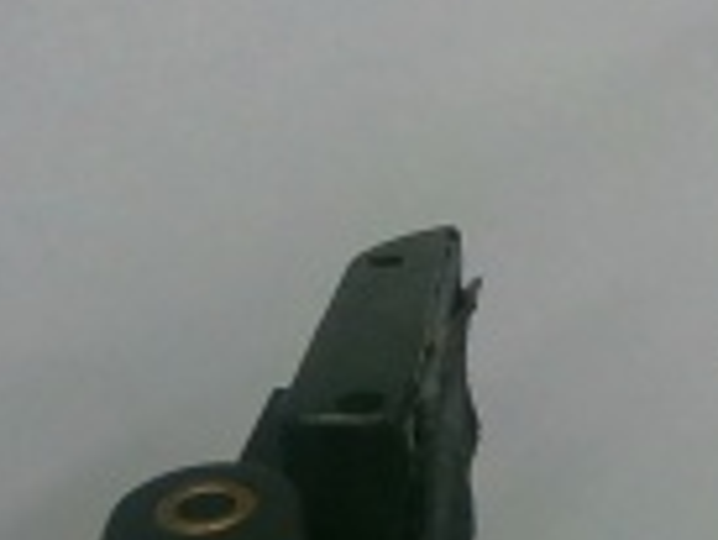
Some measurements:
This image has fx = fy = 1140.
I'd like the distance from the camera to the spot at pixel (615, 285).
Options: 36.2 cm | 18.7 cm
18.7 cm
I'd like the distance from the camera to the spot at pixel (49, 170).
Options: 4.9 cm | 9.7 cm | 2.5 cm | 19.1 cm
19.1 cm
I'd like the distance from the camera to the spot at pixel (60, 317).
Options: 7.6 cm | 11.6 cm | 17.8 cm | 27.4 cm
17.8 cm
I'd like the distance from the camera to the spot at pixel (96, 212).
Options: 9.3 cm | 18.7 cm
18.7 cm
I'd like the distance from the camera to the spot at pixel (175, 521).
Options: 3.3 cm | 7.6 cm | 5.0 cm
7.6 cm
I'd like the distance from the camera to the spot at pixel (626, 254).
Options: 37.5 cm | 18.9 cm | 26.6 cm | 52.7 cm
18.9 cm
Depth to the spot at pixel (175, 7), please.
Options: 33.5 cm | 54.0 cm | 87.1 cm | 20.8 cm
20.8 cm
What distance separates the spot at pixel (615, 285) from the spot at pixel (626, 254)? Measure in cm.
0.6 cm.
